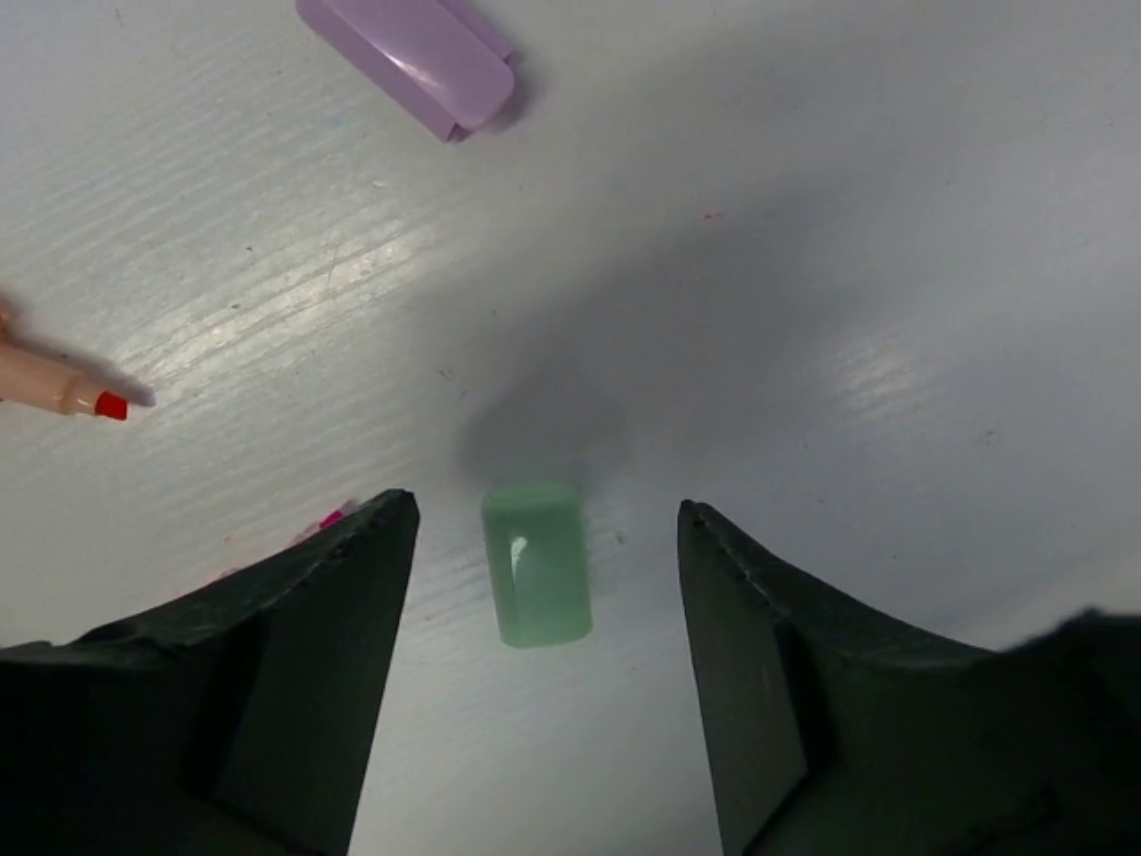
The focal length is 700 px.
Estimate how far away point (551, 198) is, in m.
0.16
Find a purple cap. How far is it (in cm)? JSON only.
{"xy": [414, 54], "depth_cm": 13.5}
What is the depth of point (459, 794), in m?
0.20
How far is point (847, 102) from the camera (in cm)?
15.6
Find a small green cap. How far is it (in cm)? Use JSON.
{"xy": [537, 564], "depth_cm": 16.8}
